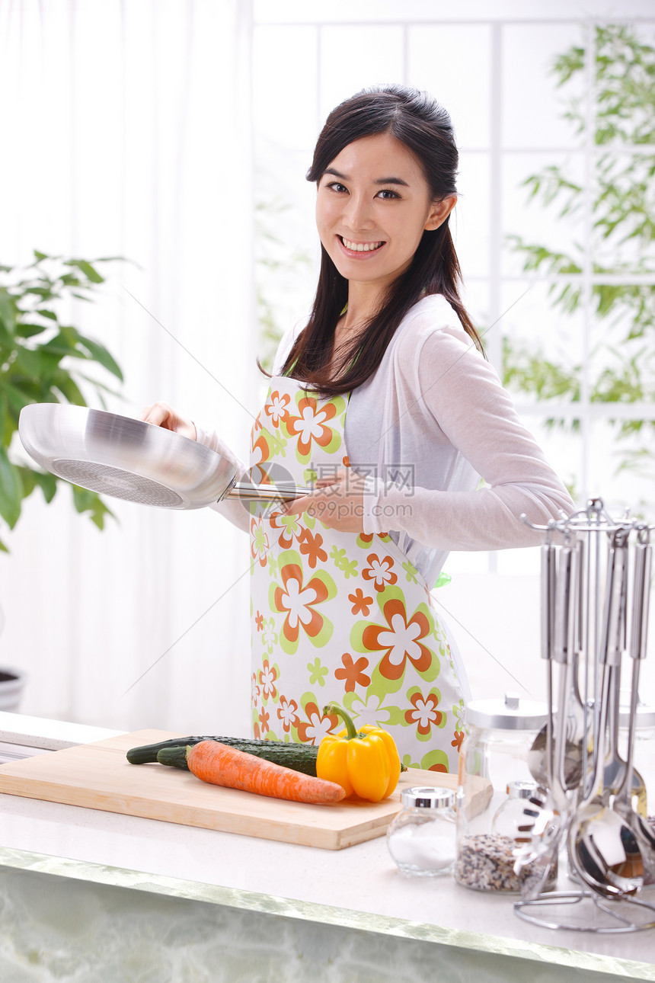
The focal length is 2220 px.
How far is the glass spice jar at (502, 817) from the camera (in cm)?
198.9
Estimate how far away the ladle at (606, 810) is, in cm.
192.9
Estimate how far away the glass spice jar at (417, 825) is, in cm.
202.1
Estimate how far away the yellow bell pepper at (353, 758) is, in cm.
219.7
